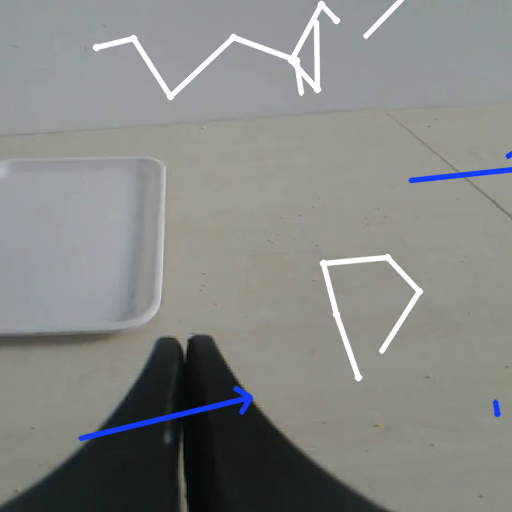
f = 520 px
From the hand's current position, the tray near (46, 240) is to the left.
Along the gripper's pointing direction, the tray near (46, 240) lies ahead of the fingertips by 33.3 centimetres.
